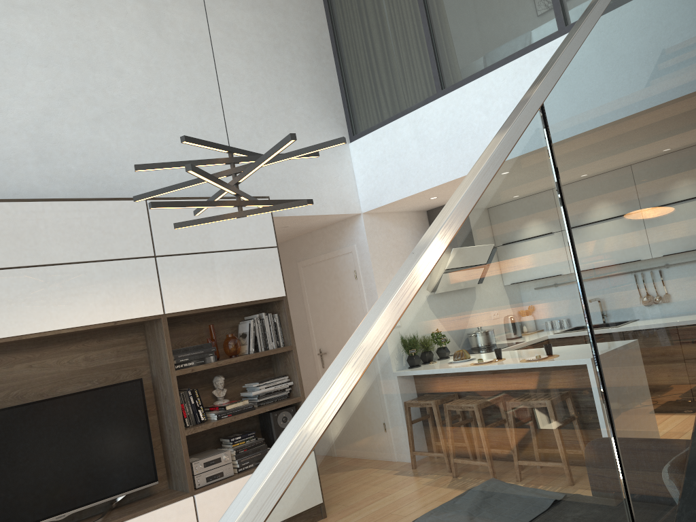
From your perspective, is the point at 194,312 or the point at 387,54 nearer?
the point at 194,312

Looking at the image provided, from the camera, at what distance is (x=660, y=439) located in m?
1.04

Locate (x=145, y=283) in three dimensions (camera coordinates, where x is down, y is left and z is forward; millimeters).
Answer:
(144, 1325, 3936)

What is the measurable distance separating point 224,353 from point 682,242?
12.4ft

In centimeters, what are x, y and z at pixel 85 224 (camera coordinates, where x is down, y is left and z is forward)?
(-23, 163, 376)

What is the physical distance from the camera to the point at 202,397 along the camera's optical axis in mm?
4401

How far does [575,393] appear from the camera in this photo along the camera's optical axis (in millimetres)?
885

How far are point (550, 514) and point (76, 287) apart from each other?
3445 mm

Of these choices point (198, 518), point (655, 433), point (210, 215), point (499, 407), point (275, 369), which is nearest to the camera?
point (499, 407)

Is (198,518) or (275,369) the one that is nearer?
(198,518)

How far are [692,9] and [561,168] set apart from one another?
102 centimetres

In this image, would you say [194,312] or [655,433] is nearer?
[655,433]

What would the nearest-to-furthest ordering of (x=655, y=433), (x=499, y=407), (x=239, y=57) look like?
1. (x=499, y=407)
2. (x=655, y=433)
3. (x=239, y=57)

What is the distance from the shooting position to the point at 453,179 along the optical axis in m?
5.01

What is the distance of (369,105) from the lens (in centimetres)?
572

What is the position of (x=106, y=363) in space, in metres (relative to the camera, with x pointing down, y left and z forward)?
(0.68, 1.60, 4.00)

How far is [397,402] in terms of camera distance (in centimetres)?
65

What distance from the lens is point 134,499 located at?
3.96 meters

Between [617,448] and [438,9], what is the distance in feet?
15.6

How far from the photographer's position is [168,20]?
483cm

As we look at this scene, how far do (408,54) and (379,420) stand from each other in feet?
16.8

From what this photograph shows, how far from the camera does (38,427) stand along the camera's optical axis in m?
3.55

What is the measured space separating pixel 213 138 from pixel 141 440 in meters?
2.39
